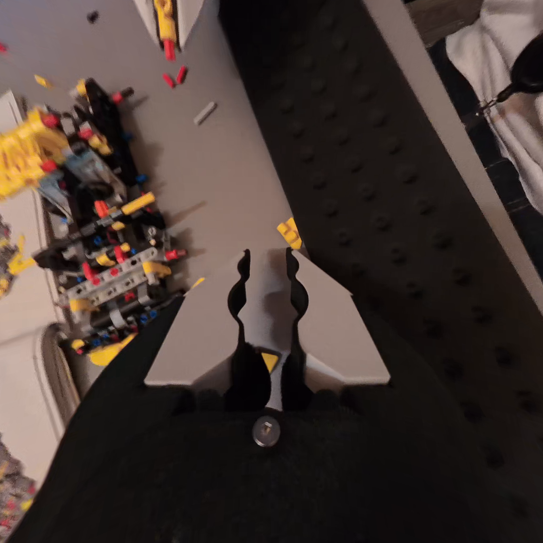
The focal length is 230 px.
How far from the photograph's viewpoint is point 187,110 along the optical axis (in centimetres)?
20.8

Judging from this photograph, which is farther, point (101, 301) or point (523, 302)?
point (101, 301)

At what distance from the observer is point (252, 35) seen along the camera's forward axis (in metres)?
0.18

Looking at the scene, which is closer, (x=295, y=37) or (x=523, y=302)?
(x=523, y=302)

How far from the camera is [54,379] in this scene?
0.17 metres

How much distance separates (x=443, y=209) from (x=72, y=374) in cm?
29.7

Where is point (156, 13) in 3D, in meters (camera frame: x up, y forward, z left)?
(0.127, 0.112, 0.057)

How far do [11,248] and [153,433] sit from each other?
0.28 meters

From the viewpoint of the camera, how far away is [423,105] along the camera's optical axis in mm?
169

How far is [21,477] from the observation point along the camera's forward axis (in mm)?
175

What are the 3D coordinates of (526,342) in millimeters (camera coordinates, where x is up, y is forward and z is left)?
(-36, 114, -128)

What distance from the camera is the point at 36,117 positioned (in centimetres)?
14.7

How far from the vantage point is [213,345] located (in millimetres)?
73

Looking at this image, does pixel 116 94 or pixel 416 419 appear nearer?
pixel 416 419

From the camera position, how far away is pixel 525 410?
4.37 inches

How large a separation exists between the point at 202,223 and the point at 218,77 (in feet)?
0.45

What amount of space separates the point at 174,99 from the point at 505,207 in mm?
297

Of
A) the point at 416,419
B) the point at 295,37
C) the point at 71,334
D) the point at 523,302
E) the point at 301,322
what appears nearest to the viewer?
the point at 416,419

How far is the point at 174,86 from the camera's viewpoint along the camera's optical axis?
215mm

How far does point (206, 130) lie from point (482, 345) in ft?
0.81

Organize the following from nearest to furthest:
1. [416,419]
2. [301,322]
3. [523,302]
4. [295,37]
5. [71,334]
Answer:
[416,419] → [301,322] → [523,302] → [295,37] → [71,334]

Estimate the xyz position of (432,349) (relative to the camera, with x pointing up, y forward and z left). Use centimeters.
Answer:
(-4.2, 12.4, -8.8)

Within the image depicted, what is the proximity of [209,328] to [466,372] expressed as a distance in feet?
0.44
